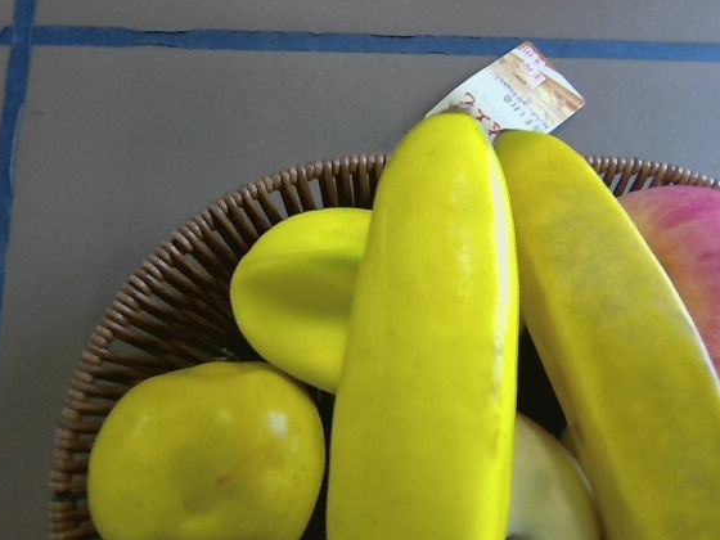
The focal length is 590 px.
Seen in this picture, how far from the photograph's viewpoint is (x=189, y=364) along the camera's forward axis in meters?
0.223

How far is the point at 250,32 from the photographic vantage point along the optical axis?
0.277 metres

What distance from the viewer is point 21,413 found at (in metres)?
0.235

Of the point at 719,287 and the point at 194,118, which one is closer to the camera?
the point at 719,287

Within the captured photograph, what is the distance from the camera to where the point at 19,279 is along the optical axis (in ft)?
0.804

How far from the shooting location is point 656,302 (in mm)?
161

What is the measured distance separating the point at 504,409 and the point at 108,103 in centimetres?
22.5

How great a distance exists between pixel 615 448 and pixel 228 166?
0.189 meters

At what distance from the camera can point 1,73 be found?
261 mm

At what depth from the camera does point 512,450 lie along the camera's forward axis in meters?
0.128

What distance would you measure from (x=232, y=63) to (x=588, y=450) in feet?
0.717

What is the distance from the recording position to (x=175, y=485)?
0.512ft

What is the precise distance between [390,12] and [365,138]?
0.219 ft

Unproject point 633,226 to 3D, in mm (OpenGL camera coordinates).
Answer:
(80, 13, -174)

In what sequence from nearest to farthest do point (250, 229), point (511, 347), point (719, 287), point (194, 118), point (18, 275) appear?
point (511, 347), point (719, 287), point (250, 229), point (18, 275), point (194, 118)

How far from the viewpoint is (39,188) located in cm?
25.3

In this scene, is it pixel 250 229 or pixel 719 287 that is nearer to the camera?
pixel 719 287

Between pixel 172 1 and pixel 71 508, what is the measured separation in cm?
22.0

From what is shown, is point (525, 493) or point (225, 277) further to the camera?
point (225, 277)

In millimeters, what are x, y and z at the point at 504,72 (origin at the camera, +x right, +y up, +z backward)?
(68, 93, -279)

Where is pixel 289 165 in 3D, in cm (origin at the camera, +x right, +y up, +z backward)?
(-3.2, 4.7, -26.6)

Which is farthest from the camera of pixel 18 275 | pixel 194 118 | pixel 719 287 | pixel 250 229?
pixel 194 118

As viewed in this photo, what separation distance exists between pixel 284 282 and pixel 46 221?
130 mm
